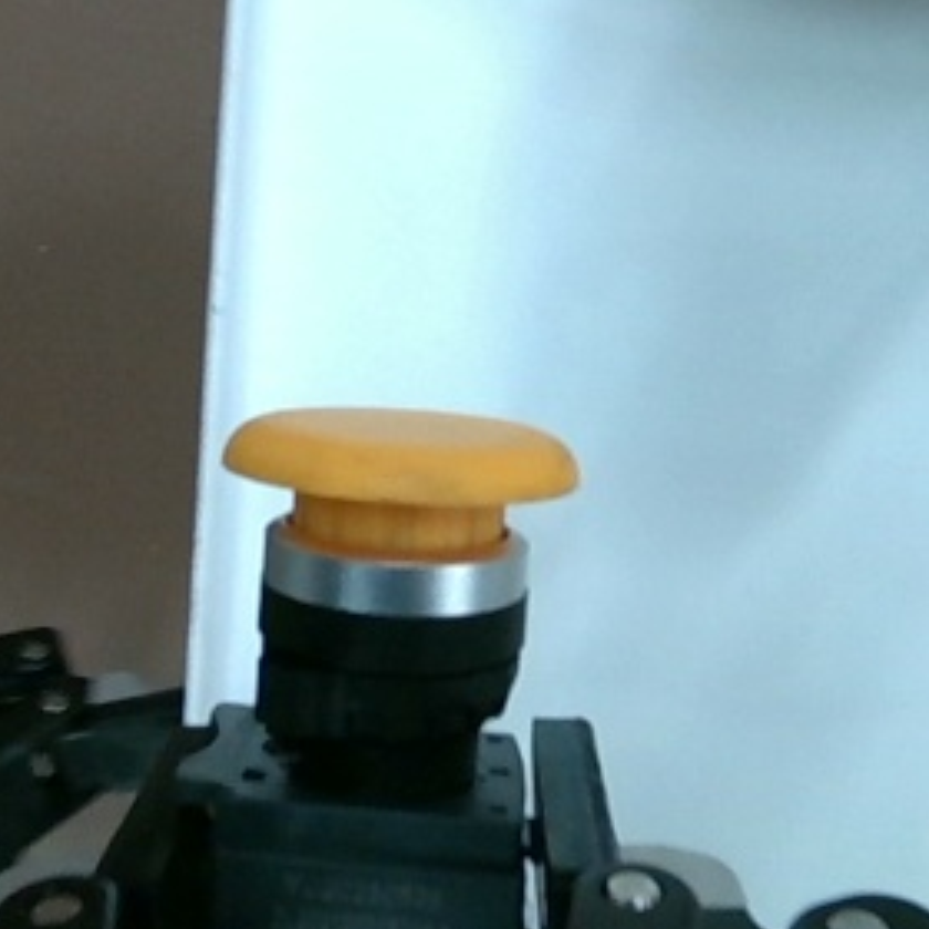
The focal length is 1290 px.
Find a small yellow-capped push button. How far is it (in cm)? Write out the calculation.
Position in the image: (393, 482)
Edge pixels: (267, 484), (575, 484)
Size in the image = 575 − 267 = 308 px
True size ≈ 3.2 cm
Depth = focal length × true size / size in the image = 1290 × 3.2 / 308 = 13.4 cm
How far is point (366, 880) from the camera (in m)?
0.126
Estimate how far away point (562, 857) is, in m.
0.126
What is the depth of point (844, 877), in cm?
25.9
